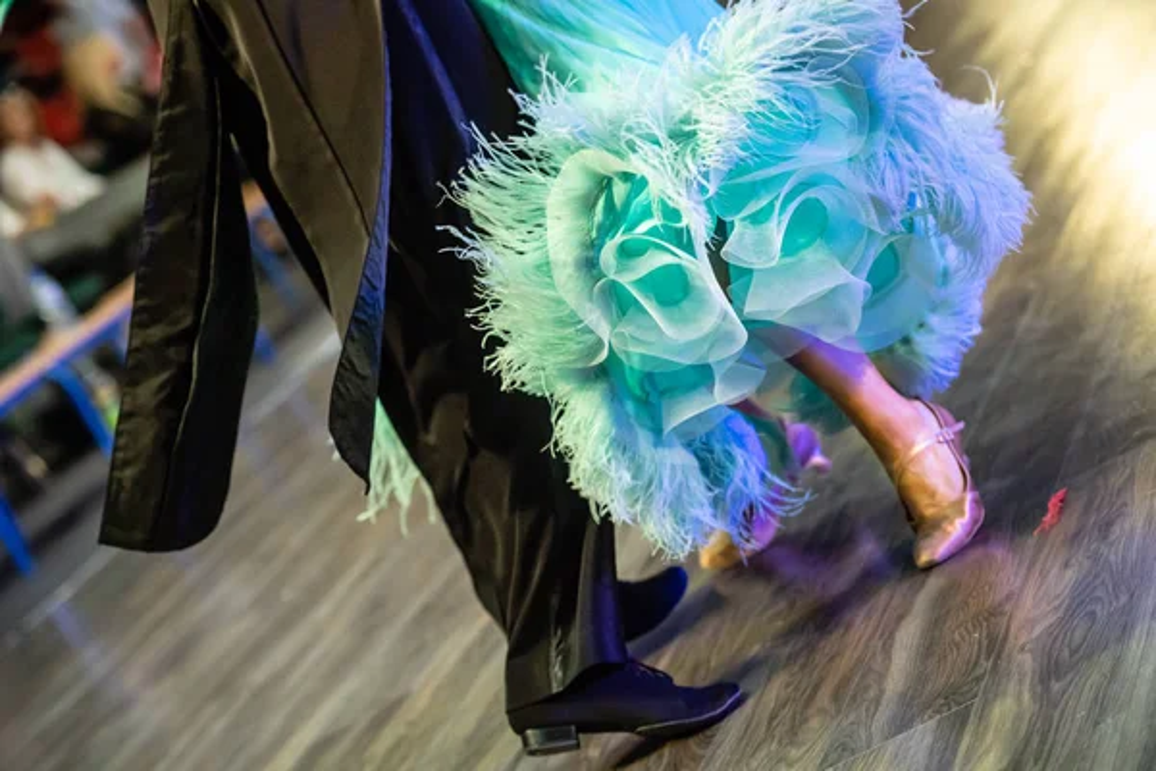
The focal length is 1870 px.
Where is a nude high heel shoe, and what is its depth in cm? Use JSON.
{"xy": [948, 515], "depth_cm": 220.1}
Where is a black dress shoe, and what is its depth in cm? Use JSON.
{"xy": [621, 708], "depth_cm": 216.4}
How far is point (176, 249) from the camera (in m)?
2.162
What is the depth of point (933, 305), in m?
2.329
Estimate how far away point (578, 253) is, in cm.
204.5
